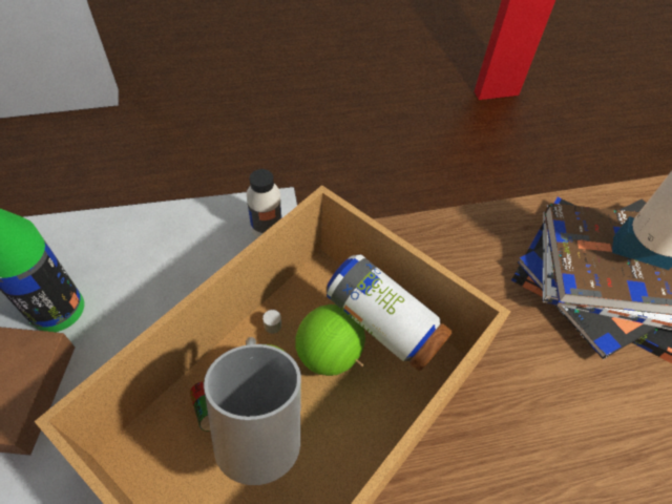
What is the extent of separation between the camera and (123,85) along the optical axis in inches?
83.93

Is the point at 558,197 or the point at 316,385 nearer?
the point at 316,385

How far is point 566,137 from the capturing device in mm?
2054

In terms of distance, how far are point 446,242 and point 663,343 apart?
292 mm

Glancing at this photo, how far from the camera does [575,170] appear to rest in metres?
1.949

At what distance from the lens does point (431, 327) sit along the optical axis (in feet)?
1.777

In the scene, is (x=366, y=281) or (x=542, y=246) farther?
(x=542, y=246)

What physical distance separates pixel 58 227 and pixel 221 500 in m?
0.440

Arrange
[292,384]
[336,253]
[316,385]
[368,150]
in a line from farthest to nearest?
[368,150]
[336,253]
[316,385]
[292,384]

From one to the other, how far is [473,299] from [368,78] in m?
1.829

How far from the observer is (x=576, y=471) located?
1.884ft

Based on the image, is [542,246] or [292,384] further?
[542,246]

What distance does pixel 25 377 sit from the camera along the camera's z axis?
572mm

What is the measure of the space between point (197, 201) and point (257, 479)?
43.4cm

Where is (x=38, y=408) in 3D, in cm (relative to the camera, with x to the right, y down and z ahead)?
(-31.8, 16.8, 56.7)

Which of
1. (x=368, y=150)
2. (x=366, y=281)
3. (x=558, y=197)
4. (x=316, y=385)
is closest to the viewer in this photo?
(x=366, y=281)

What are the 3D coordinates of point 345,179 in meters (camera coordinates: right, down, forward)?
(0.035, -0.258, 1.880)

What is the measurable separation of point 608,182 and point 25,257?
6.281ft

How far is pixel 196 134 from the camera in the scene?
1982 millimetres

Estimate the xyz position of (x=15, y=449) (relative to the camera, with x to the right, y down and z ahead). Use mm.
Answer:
(-330, 204, 547)

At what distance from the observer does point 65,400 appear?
47.7 centimetres

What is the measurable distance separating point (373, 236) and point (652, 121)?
6.591ft

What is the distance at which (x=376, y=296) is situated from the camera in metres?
0.551
